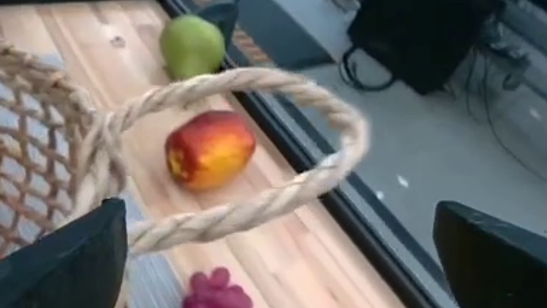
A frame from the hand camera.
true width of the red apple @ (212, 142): 8.6 centimetres
